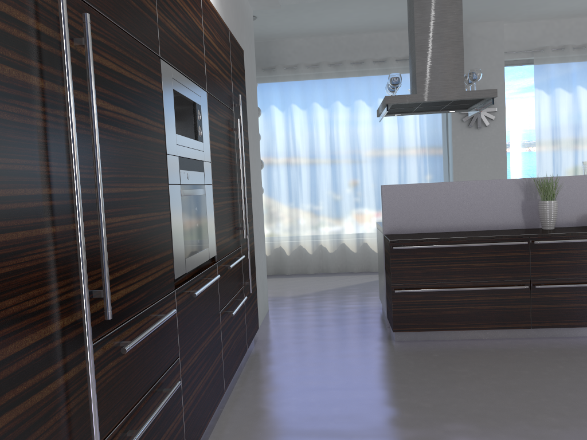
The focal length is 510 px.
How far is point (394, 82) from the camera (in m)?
4.66
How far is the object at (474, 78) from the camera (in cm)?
470.0
